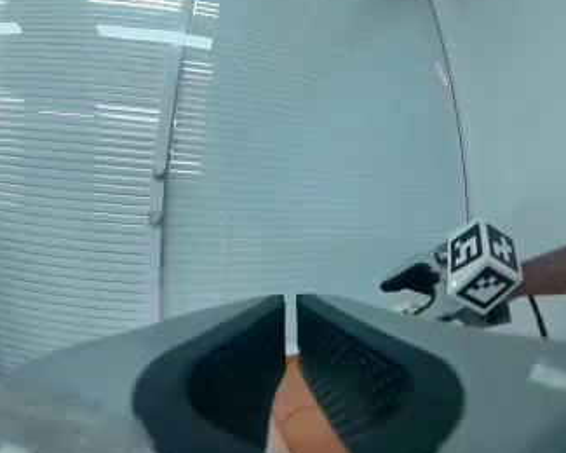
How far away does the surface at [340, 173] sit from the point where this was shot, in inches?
28.7 inches
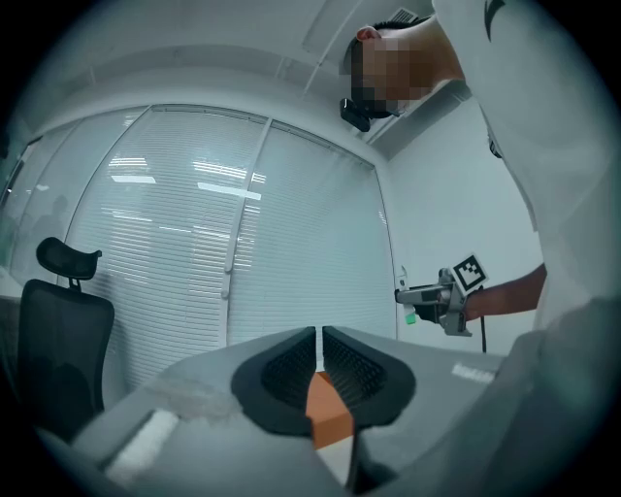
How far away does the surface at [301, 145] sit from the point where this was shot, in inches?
36.6 inches
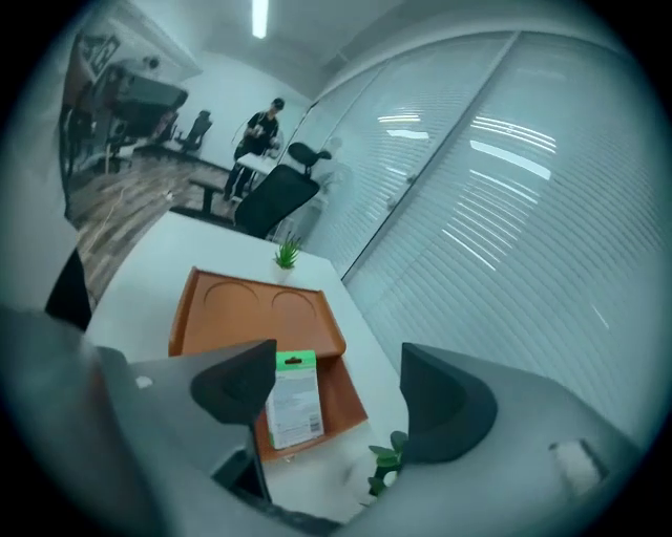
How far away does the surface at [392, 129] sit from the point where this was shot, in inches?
22.5 inches
